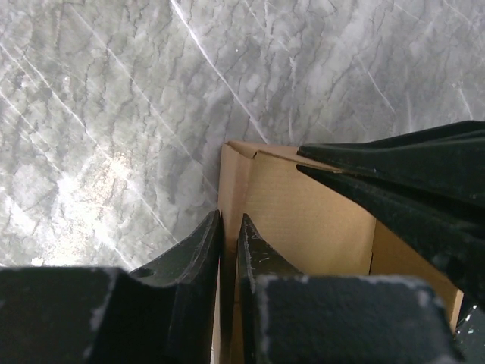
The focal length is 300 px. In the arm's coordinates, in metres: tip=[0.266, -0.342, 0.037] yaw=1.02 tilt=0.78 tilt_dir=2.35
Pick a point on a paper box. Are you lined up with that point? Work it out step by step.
Paper box: at (303, 205)
Spot straight below the gripper: (222, 209)
Gap right in the image ≈ 0.049 m
Gap up in the image ≈ 0.001 m
Image right, in the arm's axes = (cos(yaw), sin(yaw)) = (cos(1.02), sin(1.02)) = (0.523, 0.852)
Image up, in the arm's axes = (-sin(yaw), cos(yaw)) = (-0.852, 0.523)
Move = gap right · image right + gap up · image up = 0.049 · (0.523, 0.852) + 0.001 · (-0.852, 0.523) = (0.025, 0.042) m
New position = tip + move = (0.266, -0.342) + (0.025, 0.042) = (0.291, -0.300) m
Distance to move = √(0.025² + 0.042²) = 0.049 m
Lined up (within 0.02 m)? 0.049 ≥ 0.02, so no
